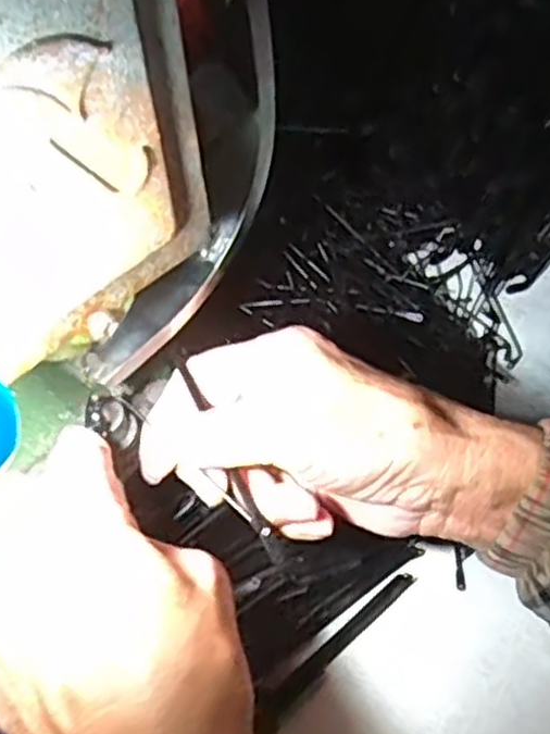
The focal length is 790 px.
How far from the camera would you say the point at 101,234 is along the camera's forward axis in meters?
0.213

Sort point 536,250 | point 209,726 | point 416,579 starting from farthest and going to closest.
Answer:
point 536,250, point 416,579, point 209,726

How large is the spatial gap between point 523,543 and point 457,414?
0.052 m

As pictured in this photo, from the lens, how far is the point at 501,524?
286 millimetres

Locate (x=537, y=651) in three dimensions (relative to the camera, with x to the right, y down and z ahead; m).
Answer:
(0.106, 0.116, 0.313)

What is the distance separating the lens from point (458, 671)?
12.14 inches

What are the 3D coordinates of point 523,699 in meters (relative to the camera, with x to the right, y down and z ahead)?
(0.098, 0.131, 0.301)

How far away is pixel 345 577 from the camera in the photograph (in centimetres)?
32.8

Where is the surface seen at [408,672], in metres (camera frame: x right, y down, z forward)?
(0.053, 0.123, 0.308)

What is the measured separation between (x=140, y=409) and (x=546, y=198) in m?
0.265

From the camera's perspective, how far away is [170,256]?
0.243 metres

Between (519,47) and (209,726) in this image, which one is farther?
(519,47)

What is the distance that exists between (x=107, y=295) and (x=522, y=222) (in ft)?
0.931

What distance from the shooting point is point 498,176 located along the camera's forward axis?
0.445 m

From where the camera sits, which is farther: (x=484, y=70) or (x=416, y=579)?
(x=484, y=70)

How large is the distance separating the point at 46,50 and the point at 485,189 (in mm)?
317

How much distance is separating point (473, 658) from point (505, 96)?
30.9cm

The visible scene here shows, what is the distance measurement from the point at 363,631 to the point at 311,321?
0.159 meters

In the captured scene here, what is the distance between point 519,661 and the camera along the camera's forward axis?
31.1 cm

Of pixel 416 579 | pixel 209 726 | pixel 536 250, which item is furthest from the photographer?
pixel 536 250

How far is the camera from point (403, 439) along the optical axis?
0.897 feet

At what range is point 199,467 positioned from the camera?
0.987 feet
